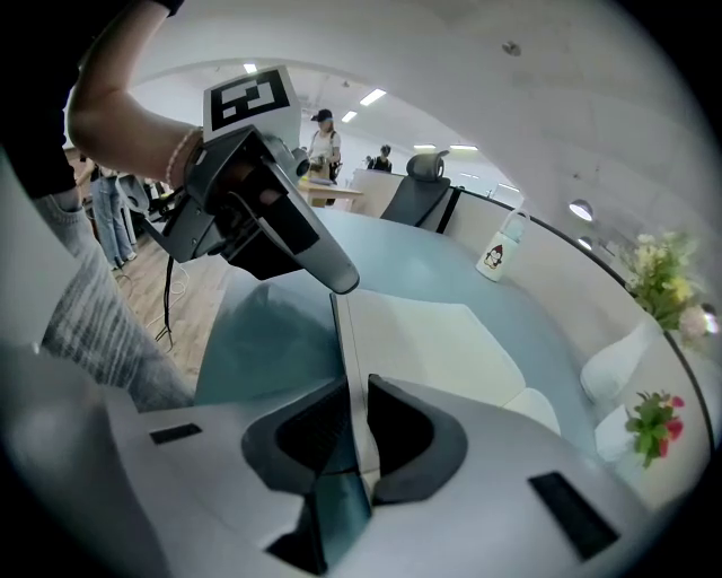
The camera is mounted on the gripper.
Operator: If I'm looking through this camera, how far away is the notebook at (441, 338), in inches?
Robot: 6.5 in
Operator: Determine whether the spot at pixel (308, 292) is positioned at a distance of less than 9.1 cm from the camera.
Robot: no
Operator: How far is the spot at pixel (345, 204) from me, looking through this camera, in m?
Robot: 1.699 m
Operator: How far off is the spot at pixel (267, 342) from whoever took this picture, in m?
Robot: 0.127 m
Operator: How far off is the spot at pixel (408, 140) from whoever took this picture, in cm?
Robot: 384.2 cm
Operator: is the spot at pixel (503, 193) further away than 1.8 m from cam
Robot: yes
